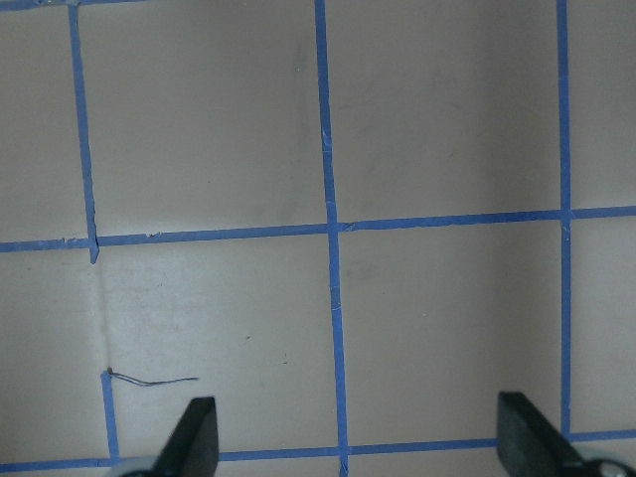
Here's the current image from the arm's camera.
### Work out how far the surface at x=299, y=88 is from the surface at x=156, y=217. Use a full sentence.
The straight-line distance between the surface at x=299, y=88 and the surface at x=156, y=217 is 0.194 m.

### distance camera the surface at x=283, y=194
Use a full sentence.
The z-distance from the camera to the surface at x=283, y=194 is 0.470 m.

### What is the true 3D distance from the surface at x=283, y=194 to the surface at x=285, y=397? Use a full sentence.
Between the surface at x=283, y=194 and the surface at x=285, y=397, the distance is 0.215 m.

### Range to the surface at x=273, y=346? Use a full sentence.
The surface at x=273, y=346 has a depth from the camera of 0.486 m.

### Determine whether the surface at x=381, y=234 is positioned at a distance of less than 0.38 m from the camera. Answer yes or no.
no

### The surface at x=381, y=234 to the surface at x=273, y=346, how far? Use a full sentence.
The vector from the surface at x=381, y=234 to the surface at x=273, y=346 has a length of 0.163 m.

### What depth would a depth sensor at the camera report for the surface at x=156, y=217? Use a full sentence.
The distance from the camera to the surface at x=156, y=217 is 0.473 m.

